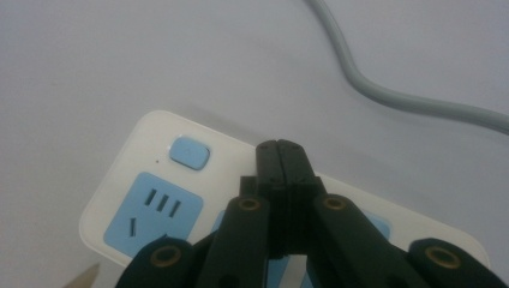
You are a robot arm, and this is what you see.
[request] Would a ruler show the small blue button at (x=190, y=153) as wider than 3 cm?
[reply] no
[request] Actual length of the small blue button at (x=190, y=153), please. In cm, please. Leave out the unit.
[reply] 1.9
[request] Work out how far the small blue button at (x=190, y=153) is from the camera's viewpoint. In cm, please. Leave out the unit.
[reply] 12.1
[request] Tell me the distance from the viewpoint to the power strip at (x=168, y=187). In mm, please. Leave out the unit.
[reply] 117
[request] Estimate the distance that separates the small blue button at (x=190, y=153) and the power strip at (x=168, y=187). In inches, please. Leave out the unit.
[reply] 0.7
